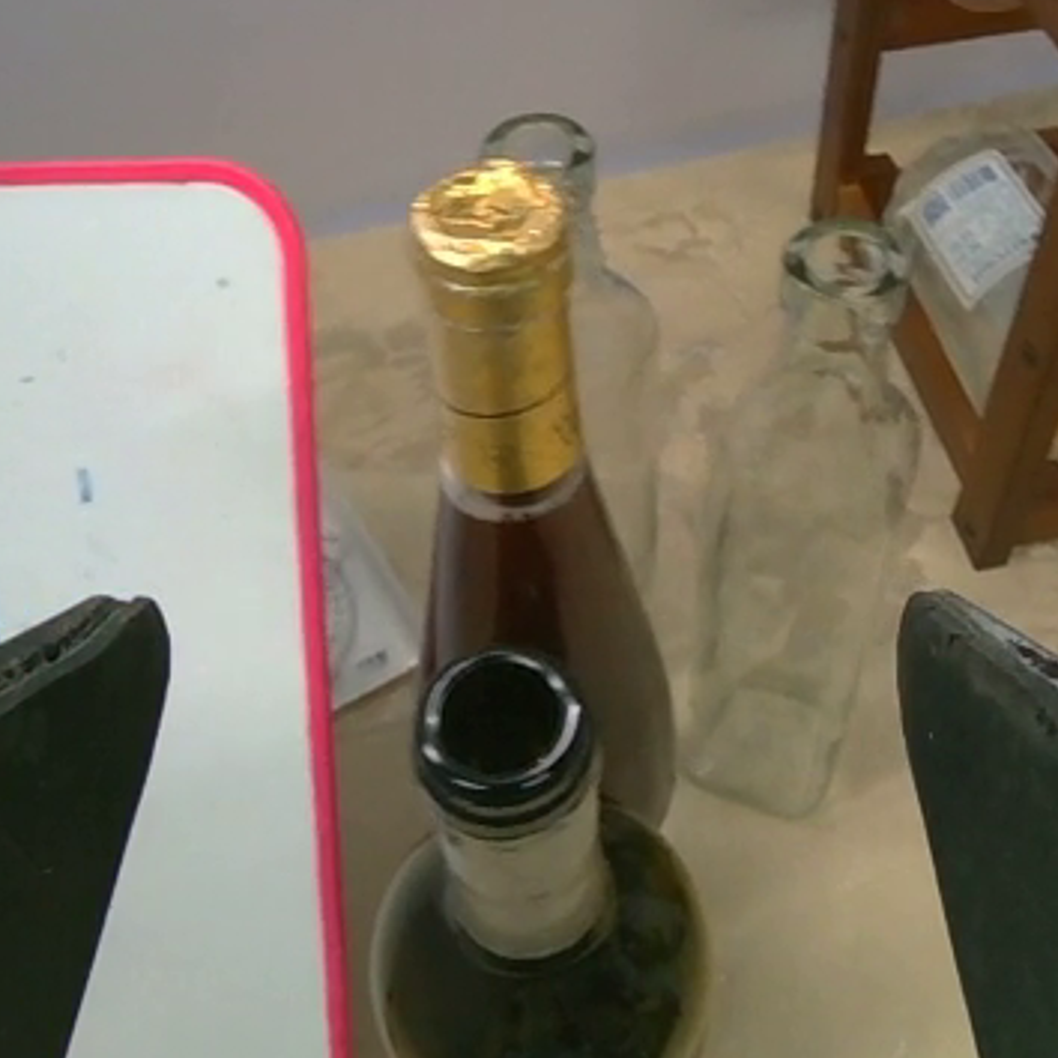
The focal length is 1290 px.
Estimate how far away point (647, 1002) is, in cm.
26.0
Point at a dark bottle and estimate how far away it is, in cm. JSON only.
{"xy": [533, 587], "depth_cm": 28.2}
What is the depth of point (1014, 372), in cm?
48.0
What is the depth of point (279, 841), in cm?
35.9
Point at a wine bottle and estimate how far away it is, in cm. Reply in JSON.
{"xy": [542, 930], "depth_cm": 23.2}
